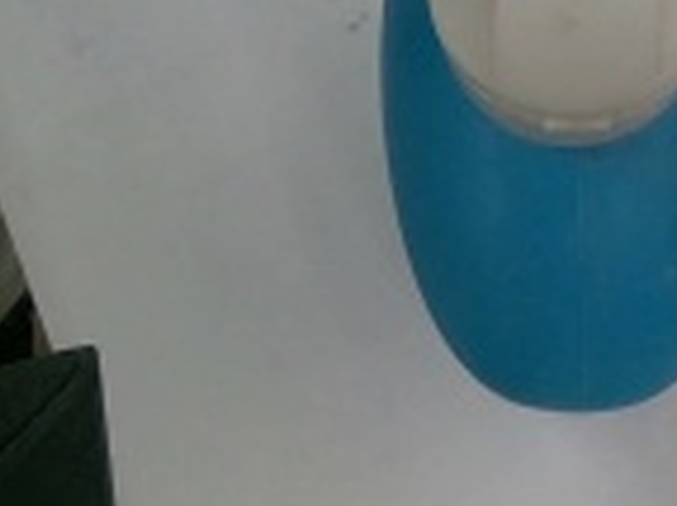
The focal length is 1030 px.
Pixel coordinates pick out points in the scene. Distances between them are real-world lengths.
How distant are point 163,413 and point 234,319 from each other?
1.40 inches

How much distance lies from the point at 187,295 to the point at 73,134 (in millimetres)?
62

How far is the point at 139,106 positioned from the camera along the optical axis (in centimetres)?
32.7

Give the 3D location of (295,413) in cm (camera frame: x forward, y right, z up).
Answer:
(30.5, -1.2, -4.8)

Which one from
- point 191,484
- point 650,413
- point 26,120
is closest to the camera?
point 650,413

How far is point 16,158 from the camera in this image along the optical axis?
33.3 cm

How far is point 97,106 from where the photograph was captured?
330mm

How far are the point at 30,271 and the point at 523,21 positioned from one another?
24.9 cm

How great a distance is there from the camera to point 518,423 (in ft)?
0.954

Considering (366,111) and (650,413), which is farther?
(366,111)

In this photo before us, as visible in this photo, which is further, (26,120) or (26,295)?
(26,295)

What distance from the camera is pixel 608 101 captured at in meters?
0.111

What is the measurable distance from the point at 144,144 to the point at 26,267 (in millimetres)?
52

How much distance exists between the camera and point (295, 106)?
0.317 meters

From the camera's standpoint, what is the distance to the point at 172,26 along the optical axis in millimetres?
328

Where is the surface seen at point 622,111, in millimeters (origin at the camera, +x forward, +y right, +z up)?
(112, 32, 16)

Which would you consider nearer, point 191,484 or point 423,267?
point 423,267

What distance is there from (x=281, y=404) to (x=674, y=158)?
198mm

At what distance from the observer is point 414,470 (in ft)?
0.969

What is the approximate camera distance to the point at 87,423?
0.309 ft

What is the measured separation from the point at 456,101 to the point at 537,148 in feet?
0.037

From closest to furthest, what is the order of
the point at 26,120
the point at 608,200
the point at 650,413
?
the point at 608,200
the point at 650,413
the point at 26,120

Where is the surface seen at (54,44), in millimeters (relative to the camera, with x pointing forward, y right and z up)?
(335, -86, 63)
